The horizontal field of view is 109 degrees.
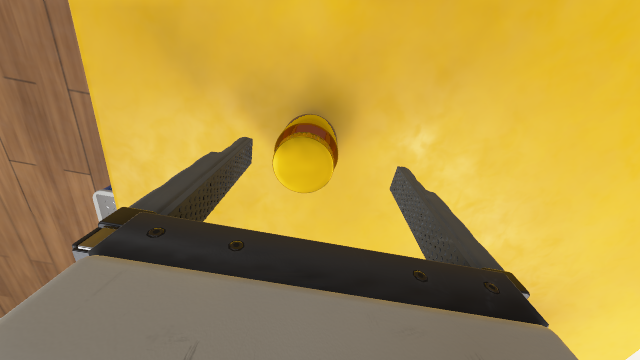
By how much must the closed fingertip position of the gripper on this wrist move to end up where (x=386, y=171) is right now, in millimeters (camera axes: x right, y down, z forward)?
(86, 2, 103)

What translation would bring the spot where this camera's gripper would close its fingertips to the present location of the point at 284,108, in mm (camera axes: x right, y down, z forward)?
(-47, -73, 72)

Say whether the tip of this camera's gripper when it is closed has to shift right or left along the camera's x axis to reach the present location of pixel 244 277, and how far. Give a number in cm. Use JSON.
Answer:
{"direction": "left", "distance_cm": 2.4}

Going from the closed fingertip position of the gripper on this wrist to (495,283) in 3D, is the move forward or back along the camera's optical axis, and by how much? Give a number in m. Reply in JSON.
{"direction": "back", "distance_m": 0.131}

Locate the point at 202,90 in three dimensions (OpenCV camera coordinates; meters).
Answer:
(-0.140, -0.107, 0.274)

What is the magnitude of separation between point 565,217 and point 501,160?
0.478 ft

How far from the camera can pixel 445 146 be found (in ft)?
0.961

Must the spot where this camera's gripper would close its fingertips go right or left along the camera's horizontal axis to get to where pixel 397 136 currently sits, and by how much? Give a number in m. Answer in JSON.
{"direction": "right", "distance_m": 0.094}

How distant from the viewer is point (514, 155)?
0.295 meters

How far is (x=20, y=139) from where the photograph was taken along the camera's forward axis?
1.083m

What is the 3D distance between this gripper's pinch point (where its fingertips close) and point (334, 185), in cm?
11.8

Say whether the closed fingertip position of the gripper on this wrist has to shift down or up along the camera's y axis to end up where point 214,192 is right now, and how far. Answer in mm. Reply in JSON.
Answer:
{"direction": "down", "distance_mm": 21}

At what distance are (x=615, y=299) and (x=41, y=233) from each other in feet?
7.578

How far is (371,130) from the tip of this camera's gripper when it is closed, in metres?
0.111

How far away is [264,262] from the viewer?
2.63 inches

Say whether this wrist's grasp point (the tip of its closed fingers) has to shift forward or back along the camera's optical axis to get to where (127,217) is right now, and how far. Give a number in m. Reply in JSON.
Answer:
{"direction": "back", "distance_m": 0.122}

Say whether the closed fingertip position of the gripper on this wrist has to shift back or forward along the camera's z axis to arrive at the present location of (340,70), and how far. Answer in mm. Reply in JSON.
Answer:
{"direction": "forward", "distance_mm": 52}

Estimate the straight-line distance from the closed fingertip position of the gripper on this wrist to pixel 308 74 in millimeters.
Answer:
121

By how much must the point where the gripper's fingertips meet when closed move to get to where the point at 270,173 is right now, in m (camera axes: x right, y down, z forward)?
(-0.072, 0.005, 0.110)

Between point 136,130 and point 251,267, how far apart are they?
13.09 inches
